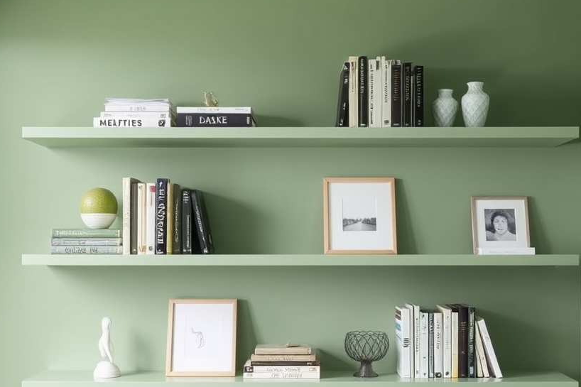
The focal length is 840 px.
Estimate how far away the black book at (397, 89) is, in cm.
285.9
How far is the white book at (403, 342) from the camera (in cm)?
293.2
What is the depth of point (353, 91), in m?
2.857
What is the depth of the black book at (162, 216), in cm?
286.7
